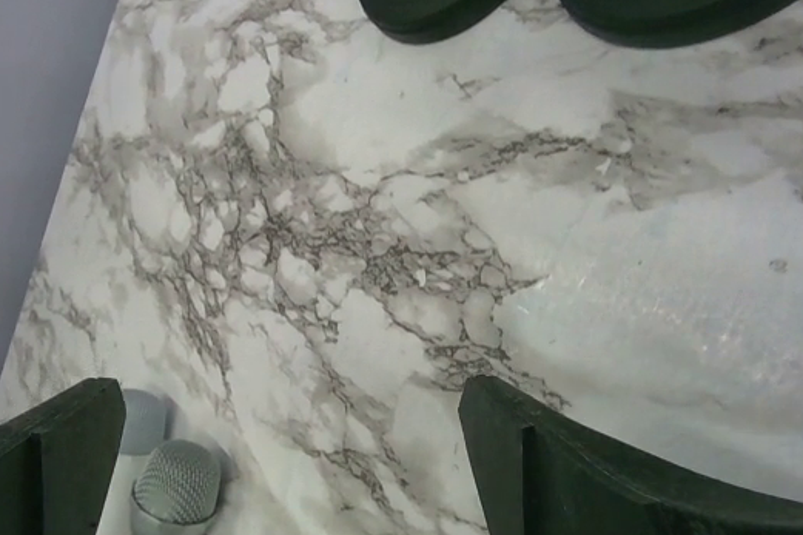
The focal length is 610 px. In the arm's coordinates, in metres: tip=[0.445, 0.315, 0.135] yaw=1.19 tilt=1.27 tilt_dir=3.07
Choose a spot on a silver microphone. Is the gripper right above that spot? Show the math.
Silver microphone: pixel (176, 492)
Going straight down, the gripper lands at: (517, 420)
Offset right in the picture: about -0.179 m
Offset up in the picture: about -0.027 m
Picture right, in the arm's axes = (cos(yaw), sin(yaw)) = (cos(1.19), sin(1.19)) = (0.372, 0.928)
Picture up, in the arm's axes = (-sin(yaw), cos(yaw)) = (-0.928, 0.372)
Move = offset right * picture right + offset up * picture up = -0.179 * (0.372, 0.928) + (-0.027) * (-0.928, 0.372) = (-0.042, -0.176) m
New position = tip + move = (0.445, 0.315) + (-0.042, -0.176) = (0.403, 0.139) m
Length of the move = sqrt((-0.042)^2 + (-0.176)^2) = 0.181 m
Lined up (within 0.02 m)? 0.181 >= 0.02, so no
